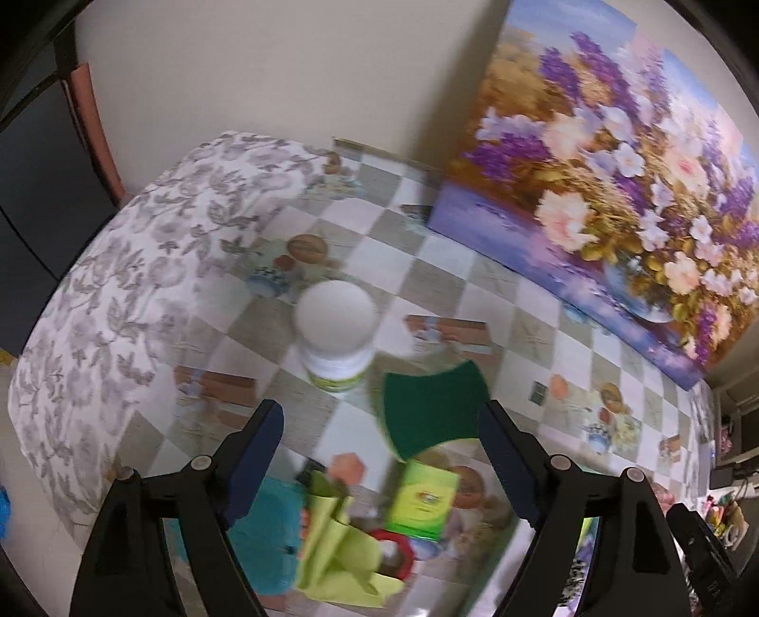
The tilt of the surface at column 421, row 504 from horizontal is 3 deg.
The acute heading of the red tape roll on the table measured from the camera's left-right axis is 64 deg.
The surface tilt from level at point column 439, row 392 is 2 deg.
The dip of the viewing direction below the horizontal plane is 60 deg.
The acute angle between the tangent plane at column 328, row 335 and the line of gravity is 83 deg.
